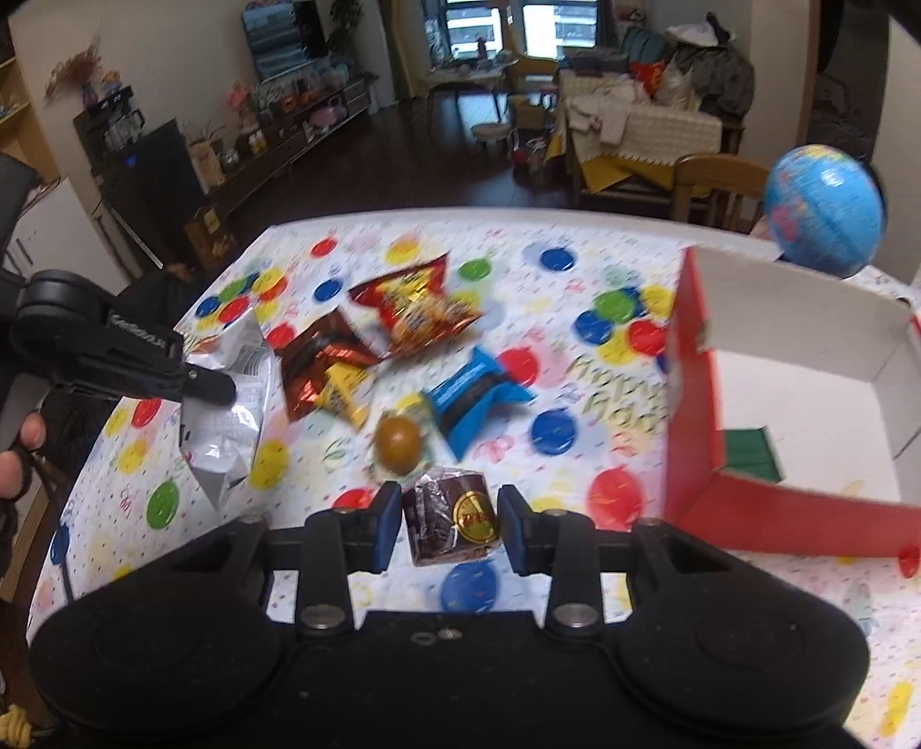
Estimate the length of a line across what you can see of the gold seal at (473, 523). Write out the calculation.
Actual size ≈ 1.7 cm
Endpoints: (466, 492), (478, 542)
Apparent size = √((478 - 466)² + (542 - 492)²) = 51 px
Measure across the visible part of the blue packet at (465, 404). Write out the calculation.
Actual size ≈ 6.9 cm
Endpoints: (437, 427), (506, 371)
Apparent size = √((506 - 437)² + (427 - 371)²) = 89 px
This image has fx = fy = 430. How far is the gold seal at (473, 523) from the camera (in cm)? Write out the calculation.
Distance from the camera = focal length · actual size / apparent size = 430 · 1.7 / 51 = 14.3 cm
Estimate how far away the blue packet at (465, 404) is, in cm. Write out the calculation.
Distance from the camera = focal length · actual size / apparent size = 430 · 6.9 / 89 = 33.3 cm
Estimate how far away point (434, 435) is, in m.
0.348
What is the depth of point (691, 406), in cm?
25.0
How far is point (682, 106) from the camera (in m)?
1.396
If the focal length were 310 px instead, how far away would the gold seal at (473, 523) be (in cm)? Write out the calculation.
Distance from the camera = focal length · actual size / apparent size = 310 · 1.7 / 51 = 10.3 cm
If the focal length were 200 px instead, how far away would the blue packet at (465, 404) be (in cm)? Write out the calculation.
Distance from the camera = focal length · actual size / apparent size = 200 · 6.9 / 89 = 15.5 cm
